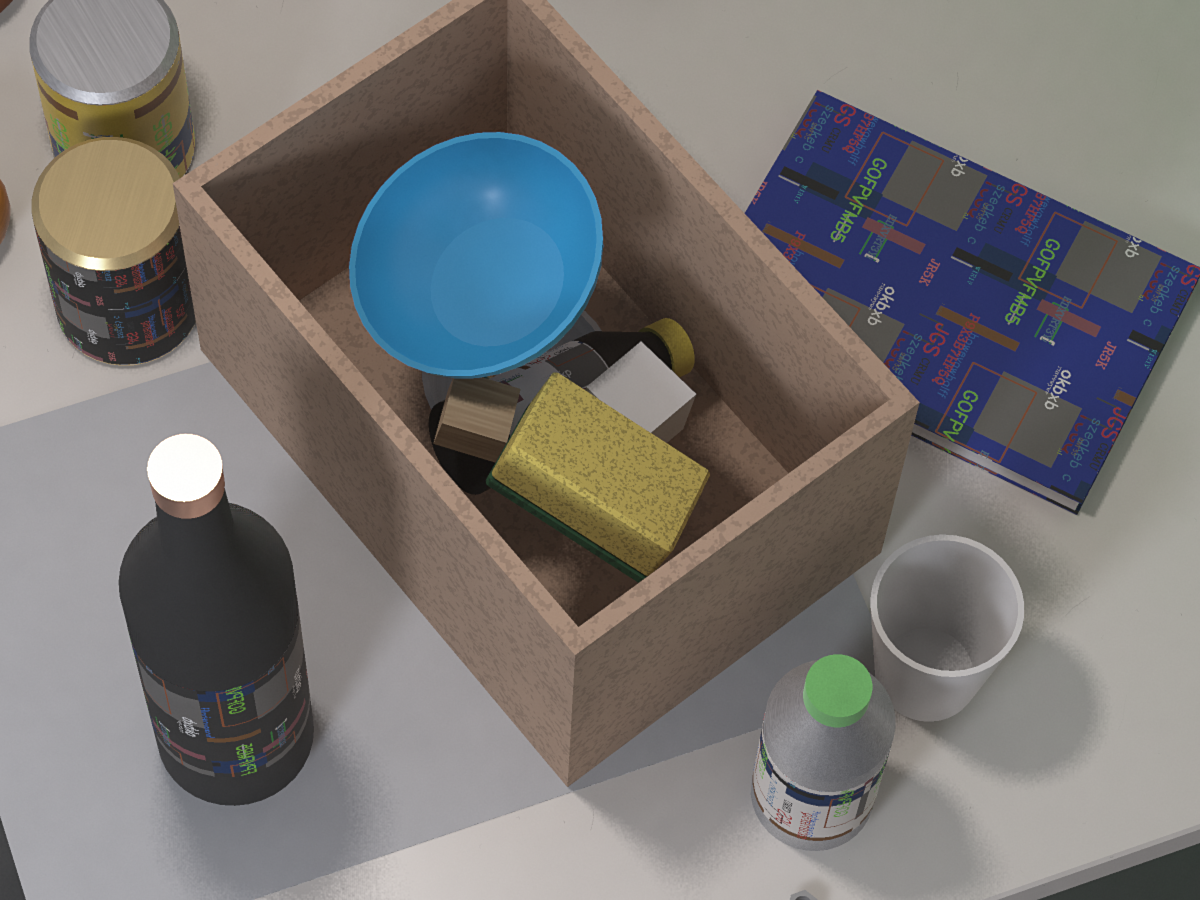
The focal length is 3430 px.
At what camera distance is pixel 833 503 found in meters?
1.586

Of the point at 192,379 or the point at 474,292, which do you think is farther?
the point at 192,379

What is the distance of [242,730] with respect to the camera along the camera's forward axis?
1.555 metres

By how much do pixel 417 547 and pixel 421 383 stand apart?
0.478 ft

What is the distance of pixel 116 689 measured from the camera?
1666 mm

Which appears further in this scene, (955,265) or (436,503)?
(955,265)

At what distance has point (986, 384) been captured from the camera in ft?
5.688

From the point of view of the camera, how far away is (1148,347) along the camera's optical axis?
1.745 metres

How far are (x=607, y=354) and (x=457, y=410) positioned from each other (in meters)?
0.101

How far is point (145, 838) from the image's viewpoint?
1634 mm

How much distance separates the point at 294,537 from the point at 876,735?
327 millimetres

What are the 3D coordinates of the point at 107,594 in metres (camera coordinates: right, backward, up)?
(-0.242, -1.687, -0.071)

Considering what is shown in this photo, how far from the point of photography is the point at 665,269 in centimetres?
169.6

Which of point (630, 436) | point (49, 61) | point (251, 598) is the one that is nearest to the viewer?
point (251, 598)

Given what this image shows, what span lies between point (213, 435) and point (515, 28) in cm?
25.7

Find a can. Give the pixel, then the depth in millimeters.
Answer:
(113, 75), 1687 millimeters

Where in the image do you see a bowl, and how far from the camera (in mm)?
(477,255), 1633 mm

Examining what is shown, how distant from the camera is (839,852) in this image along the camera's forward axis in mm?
1641

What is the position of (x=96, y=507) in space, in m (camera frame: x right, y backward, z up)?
(-0.251, -1.707, -0.029)
